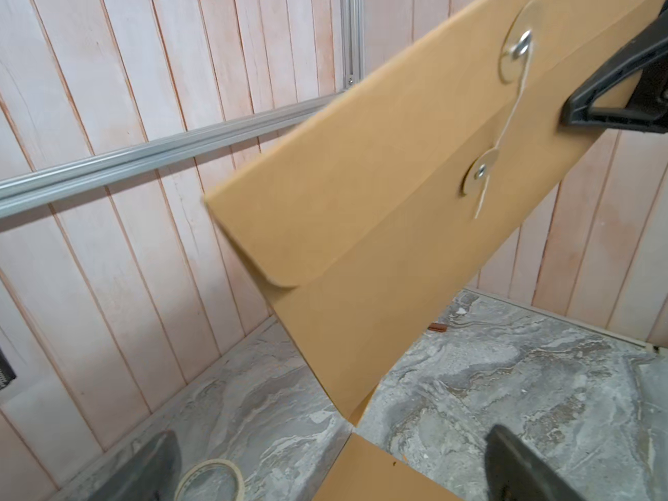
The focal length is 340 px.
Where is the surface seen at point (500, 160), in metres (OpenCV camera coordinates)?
(0.074, -0.038, 0.154)

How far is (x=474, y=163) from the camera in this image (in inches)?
5.45

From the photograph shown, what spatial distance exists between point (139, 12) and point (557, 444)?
0.785 m

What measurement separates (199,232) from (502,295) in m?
0.670

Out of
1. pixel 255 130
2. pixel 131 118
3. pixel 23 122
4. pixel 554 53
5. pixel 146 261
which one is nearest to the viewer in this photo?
pixel 554 53

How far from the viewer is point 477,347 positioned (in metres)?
0.622

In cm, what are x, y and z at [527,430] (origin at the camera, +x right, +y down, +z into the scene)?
(27.1, 23.7, 49.0)

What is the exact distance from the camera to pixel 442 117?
0.109m

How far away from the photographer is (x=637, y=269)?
631 millimetres

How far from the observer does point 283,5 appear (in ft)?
2.044

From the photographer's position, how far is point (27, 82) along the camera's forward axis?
1.258 ft

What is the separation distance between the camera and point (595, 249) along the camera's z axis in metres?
0.657

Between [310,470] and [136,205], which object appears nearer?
[310,470]

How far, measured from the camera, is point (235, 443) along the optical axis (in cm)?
50.9

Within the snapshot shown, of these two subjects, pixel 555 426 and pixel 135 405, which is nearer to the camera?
pixel 555 426

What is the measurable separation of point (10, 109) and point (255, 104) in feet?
1.134

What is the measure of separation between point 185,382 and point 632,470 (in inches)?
26.61

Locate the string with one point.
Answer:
(504, 128)
